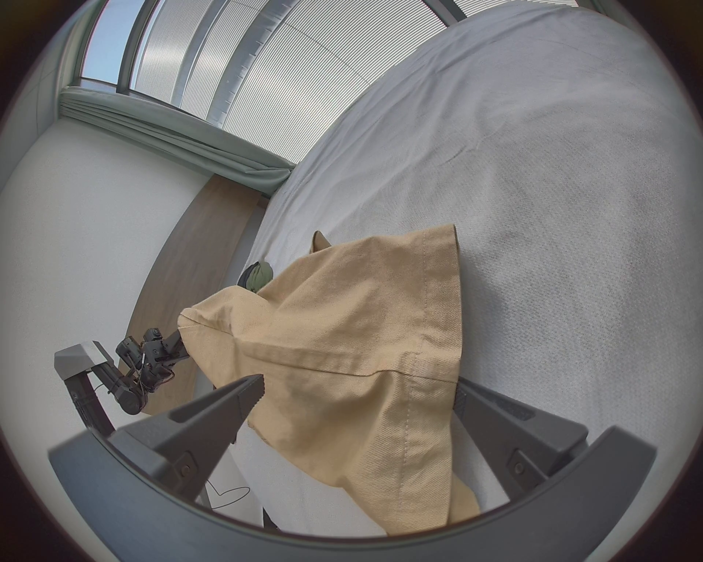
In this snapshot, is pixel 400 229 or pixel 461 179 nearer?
pixel 461 179

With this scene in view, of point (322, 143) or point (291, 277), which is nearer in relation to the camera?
point (291, 277)

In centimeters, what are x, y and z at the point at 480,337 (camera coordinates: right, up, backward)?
(7.5, -3.3, -9.4)

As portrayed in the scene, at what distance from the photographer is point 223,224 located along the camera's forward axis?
1024 millimetres

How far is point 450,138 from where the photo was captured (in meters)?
0.16

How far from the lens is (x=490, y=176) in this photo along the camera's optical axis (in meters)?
0.12

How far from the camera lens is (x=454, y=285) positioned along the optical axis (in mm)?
96

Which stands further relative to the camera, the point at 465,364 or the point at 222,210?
the point at 222,210

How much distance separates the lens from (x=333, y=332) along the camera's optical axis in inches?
4.10

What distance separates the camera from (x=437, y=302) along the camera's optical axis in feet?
0.32

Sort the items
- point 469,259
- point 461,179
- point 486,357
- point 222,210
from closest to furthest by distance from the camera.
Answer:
point 486,357 < point 469,259 < point 461,179 < point 222,210

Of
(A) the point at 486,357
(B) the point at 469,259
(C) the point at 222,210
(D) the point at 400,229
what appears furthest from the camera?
(C) the point at 222,210

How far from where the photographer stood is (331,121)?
3.056ft

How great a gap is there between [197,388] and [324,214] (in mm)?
992

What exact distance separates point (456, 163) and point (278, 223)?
618 millimetres

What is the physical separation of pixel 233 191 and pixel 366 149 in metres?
1.24

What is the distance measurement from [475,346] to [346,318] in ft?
0.26

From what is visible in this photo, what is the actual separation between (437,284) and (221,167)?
1.45 meters

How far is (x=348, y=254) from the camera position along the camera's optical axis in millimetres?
134

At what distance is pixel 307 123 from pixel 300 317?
1289 mm

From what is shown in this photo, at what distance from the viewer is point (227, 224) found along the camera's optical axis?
1.04m

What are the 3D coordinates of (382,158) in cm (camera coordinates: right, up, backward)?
(4.8, 18.4, -25.3)

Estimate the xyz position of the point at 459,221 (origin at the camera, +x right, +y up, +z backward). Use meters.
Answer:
(0.083, 0.045, -0.128)
